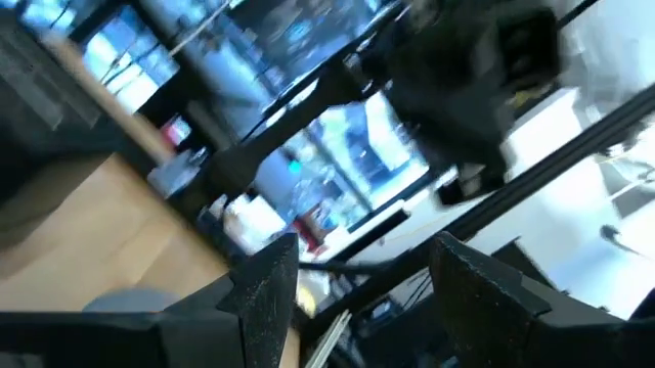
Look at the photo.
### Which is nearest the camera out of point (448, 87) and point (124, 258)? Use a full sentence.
Between point (124, 258) and point (448, 87), the nearer to the camera turns out to be point (448, 87).

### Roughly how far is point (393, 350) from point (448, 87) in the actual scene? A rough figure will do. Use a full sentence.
The estimated distance from point (448, 87) to point (393, 350) is 316 centimetres.

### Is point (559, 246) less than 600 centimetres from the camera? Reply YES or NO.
YES.

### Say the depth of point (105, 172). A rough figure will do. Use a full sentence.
The distance from the camera to point (105, 172) is 51 centimetres.

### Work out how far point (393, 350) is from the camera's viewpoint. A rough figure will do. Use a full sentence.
The image puts point (393, 350) at a depth of 291 centimetres.

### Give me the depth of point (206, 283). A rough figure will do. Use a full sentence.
The camera is separated from point (206, 283) by 55 centimetres.

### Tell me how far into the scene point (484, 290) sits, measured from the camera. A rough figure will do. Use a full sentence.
Point (484, 290) has a depth from the camera of 7 centimetres.

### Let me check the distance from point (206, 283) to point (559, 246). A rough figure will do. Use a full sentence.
The distance separating point (206, 283) and point (559, 246) is roughly 361 centimetres.

